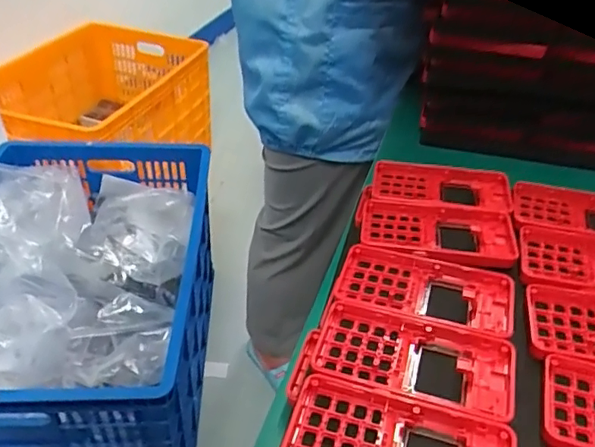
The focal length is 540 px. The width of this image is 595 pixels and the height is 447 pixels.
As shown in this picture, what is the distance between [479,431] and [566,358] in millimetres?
89

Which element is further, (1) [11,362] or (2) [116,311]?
(2) [116,311]

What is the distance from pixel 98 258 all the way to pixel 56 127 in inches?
16.42

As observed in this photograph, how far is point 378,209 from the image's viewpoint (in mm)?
482

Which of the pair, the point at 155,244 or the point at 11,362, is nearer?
the point at 11,362

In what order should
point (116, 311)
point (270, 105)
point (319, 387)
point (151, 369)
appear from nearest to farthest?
1. point (319, 387)
2. point (270, 105)
3. point (151, 369)
4. point (116, 311)

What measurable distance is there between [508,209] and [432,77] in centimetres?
23.0

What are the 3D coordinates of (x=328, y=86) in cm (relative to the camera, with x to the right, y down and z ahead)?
(4.3, -18.9, 73.9)

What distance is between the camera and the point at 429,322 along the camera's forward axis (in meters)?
0.365

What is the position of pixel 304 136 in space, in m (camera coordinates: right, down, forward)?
(0.010, -0.125, 0.771)

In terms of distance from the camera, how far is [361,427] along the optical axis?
0.311 metres

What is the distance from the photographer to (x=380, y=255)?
1.396ft

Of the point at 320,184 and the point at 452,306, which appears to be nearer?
the point at 452,306

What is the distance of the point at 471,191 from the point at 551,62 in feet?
0.886

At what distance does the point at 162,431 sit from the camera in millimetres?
843

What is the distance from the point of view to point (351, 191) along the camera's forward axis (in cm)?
87.9

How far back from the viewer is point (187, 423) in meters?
1.061

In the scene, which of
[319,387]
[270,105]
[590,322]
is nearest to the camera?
[319,387]

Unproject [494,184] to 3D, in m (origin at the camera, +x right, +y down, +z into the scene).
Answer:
(0.188, -0.037, 0.512)

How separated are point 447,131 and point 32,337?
27.40 inches

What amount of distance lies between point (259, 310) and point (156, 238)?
280mm

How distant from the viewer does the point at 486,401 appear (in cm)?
32.9

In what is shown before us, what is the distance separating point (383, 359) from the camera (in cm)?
34.7
